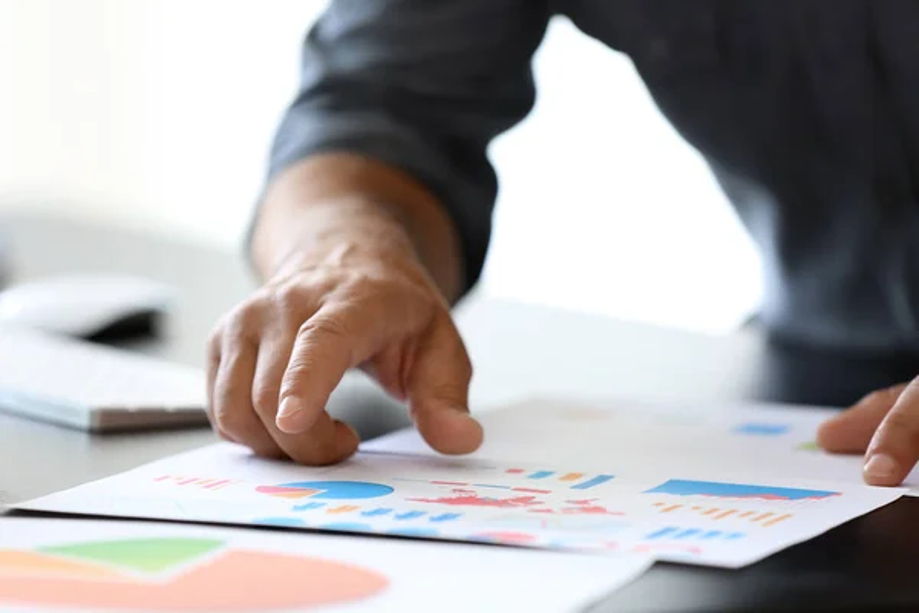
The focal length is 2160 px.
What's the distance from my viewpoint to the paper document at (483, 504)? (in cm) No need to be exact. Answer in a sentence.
From the lens, the paper document at (483, 504) is about 81 cm away.
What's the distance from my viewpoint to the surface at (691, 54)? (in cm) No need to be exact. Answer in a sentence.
From the lens, the surface at (691, 54) is about 121 cm away.
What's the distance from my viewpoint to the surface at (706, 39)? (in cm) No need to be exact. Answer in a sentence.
From the lens, the surface at (706, 39) is about 120 cm away.
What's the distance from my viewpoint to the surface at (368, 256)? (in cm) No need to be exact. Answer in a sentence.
From the lens, the surface at (368, 256) is about 100 cm away.
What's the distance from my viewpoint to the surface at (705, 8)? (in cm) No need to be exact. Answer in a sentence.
From the lens, the surface at (705, 8) is about 120 cm away.
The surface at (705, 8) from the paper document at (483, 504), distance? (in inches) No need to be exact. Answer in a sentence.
The paper document at (483, 504) lies at a distance from the surface at (705, 8) of about 18 in.
